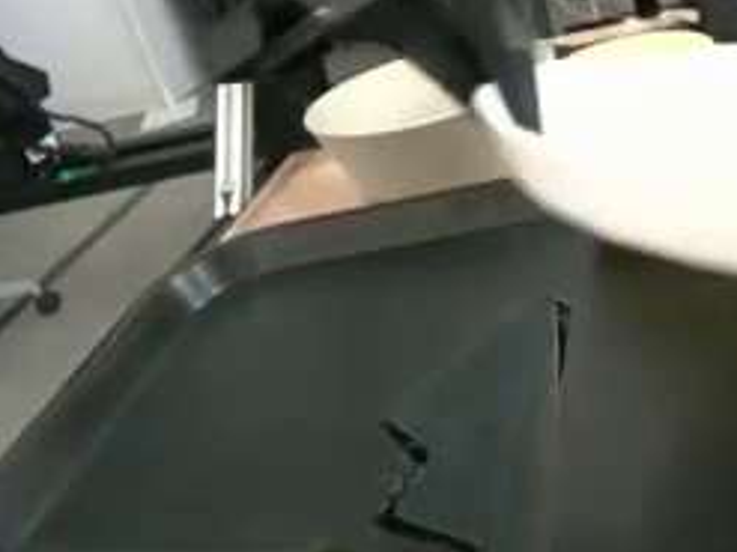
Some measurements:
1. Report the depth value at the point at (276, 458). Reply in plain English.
Around 43.7 centimeters.
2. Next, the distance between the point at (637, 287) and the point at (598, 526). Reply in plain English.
roughly 15.5 centimeters
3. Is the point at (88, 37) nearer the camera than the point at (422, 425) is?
No.
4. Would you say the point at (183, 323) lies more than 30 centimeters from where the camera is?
Yes.
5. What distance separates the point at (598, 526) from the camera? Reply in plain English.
32.9 centimeters or so.
